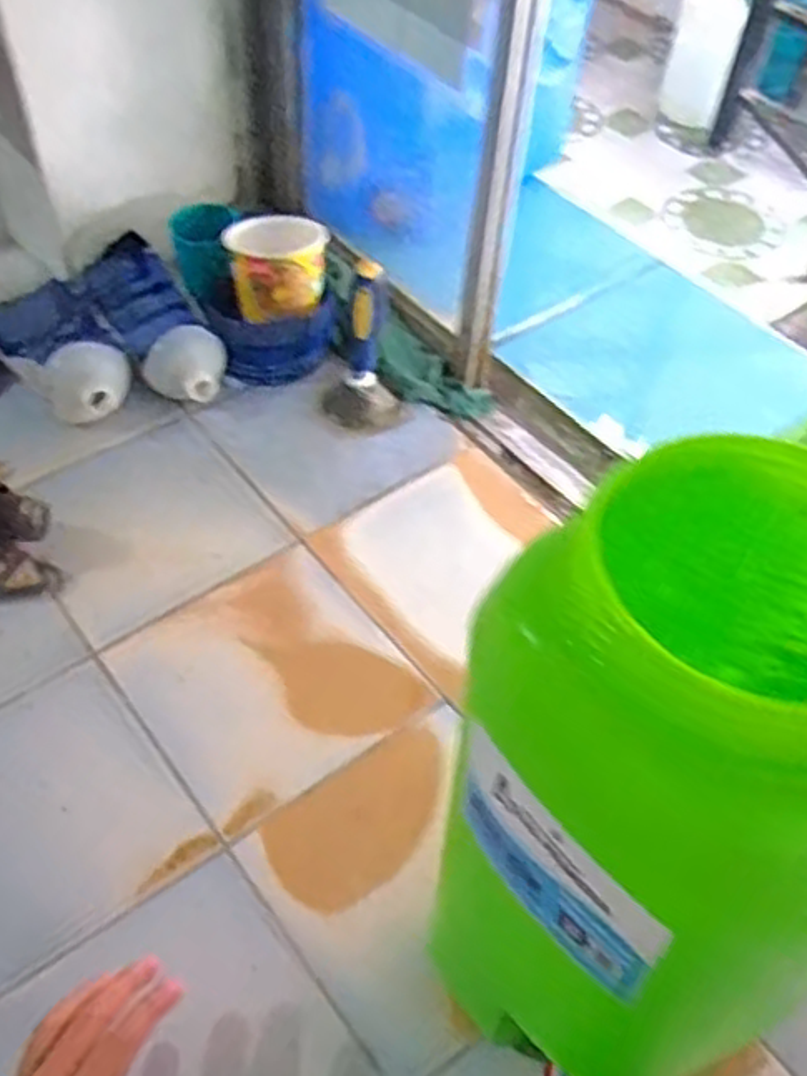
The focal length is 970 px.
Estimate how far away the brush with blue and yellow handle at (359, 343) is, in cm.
90.5
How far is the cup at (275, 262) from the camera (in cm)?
96.0
